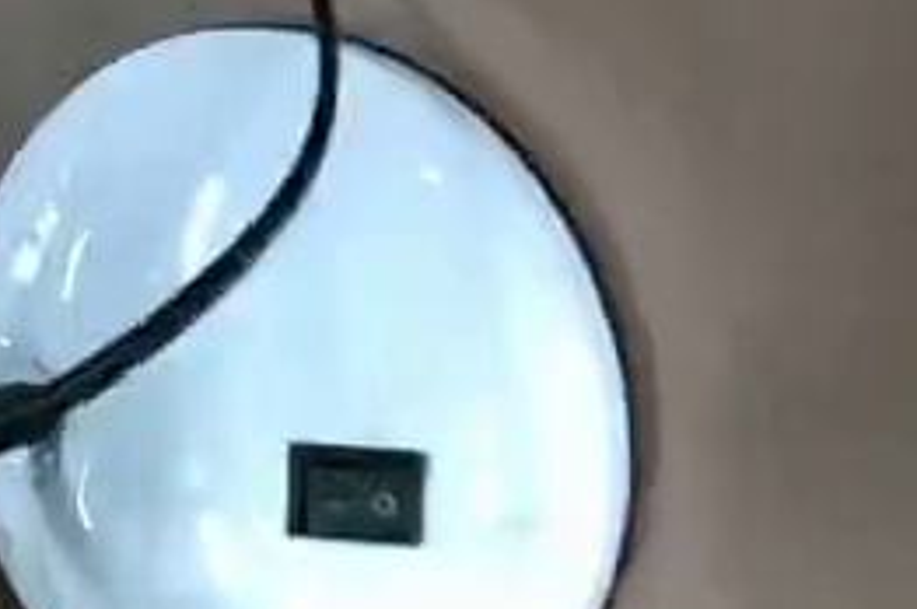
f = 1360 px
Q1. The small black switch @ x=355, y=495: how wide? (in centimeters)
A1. I'd say 1.6 centimeters.

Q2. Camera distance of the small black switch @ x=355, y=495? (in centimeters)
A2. 22.4 centimeters or so.

